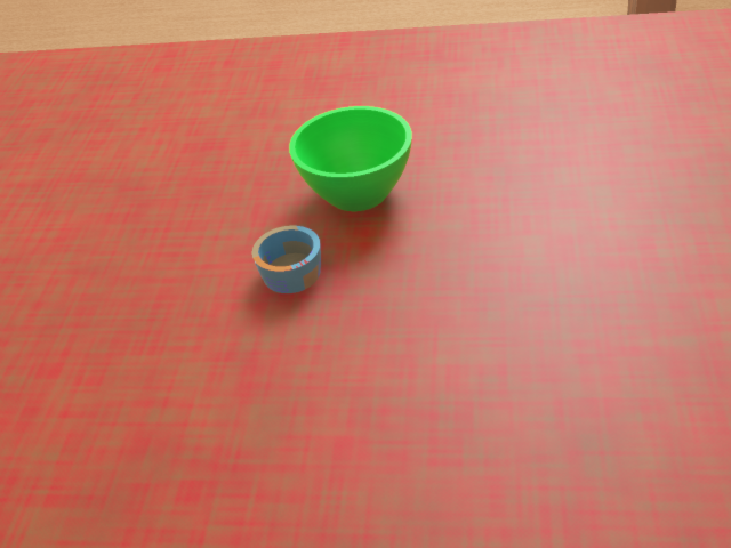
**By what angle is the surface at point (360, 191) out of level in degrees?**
70

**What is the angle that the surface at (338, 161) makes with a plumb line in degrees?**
32

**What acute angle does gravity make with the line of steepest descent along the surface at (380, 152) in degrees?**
29

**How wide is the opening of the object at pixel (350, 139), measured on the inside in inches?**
3

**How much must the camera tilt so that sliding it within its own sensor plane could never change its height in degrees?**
48

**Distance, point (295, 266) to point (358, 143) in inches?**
6

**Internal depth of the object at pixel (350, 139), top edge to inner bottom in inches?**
2

